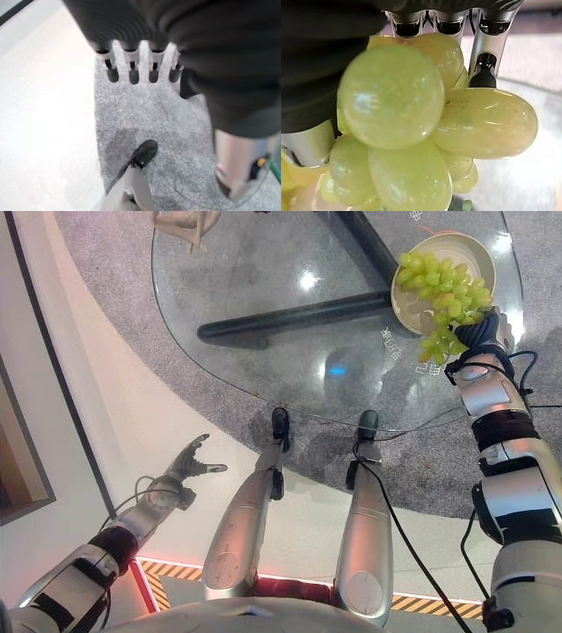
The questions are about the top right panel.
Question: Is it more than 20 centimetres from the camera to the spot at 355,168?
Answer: no

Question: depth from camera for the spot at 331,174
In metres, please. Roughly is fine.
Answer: 0.08

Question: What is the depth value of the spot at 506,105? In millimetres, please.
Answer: 76

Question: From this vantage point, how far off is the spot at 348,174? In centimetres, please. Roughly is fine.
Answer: 8

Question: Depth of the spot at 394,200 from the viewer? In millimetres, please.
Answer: 69

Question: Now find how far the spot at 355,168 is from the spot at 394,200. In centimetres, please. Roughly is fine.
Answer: 2

